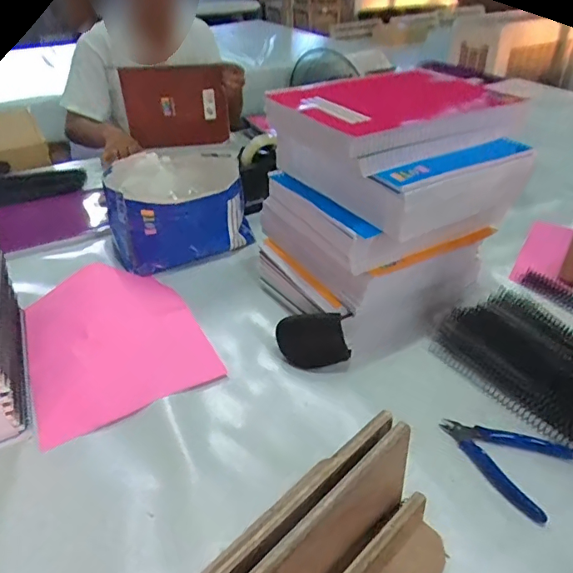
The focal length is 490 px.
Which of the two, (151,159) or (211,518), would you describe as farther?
(151,159)

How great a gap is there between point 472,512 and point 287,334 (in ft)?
0.870

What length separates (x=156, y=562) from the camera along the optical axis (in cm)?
41.2

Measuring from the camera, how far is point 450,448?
0.490m

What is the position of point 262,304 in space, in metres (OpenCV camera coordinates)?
(-0.034, 0.026, 0.702)

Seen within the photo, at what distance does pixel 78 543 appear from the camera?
42.8 cm

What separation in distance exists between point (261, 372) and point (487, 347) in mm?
278

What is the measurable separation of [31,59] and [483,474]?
7.350 ft

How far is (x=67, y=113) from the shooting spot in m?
1.193

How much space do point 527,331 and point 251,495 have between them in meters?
0.402

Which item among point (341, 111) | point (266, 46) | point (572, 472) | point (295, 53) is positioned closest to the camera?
point (572, 472)

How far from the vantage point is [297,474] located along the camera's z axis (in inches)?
18.75

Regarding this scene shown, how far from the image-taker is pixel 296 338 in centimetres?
58.4

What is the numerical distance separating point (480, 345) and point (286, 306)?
255mm

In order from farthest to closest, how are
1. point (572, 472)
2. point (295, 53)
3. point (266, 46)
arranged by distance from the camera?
point (295, 53) → point (266, 46) → point (572, 472)

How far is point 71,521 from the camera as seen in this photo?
443 mm

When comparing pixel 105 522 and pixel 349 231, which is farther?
pixel 349 231

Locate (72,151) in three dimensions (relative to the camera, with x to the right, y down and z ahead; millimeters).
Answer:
(-548, -346, 1245)

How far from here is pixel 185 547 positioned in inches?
16.58

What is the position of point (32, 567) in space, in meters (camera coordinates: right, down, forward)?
(-0.214, 0.237, 0.410)

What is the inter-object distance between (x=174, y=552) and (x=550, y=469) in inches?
13.99

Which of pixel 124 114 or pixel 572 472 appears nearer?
pixel 572 472

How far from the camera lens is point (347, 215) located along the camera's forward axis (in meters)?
0.543
